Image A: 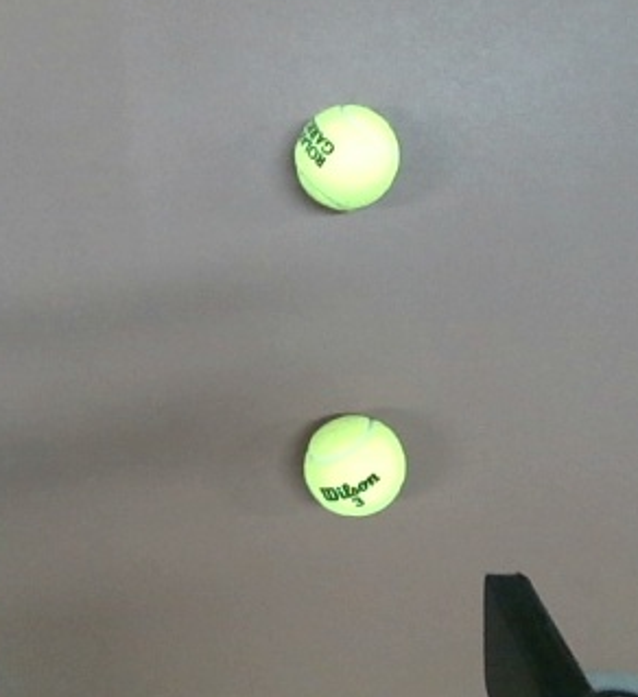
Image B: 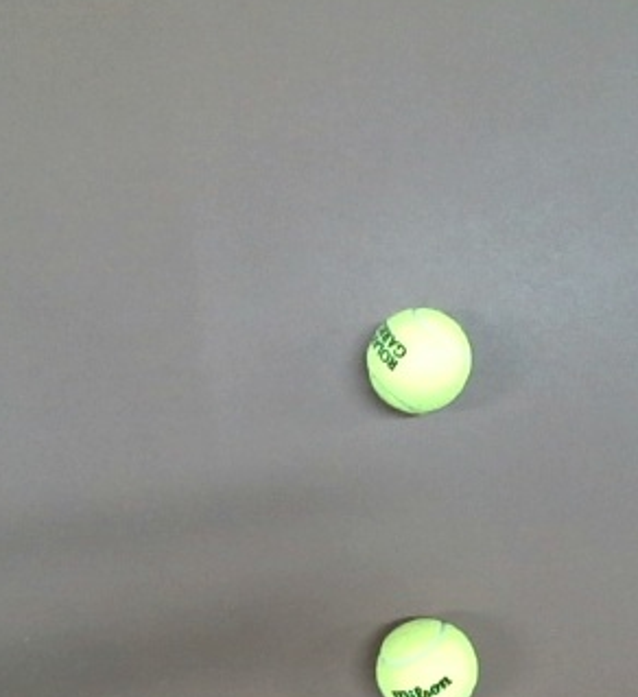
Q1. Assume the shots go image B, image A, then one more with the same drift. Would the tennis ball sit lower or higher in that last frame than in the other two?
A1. higher

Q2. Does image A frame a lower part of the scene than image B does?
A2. yes

